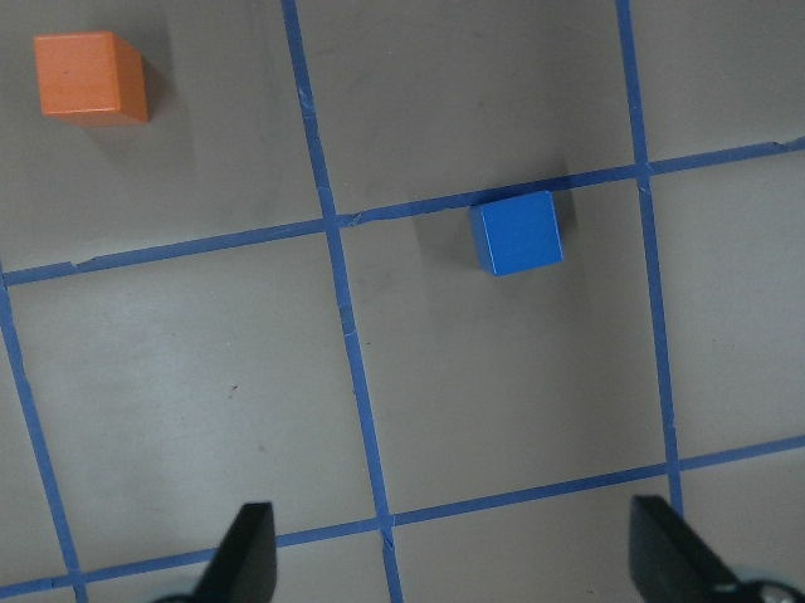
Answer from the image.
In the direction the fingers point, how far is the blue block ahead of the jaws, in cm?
Approximately 24.4 centimetres.
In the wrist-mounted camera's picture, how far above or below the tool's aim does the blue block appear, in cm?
Up by 8.0 centimetres.
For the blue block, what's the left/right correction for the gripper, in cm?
Right by 6.2 centimetres.
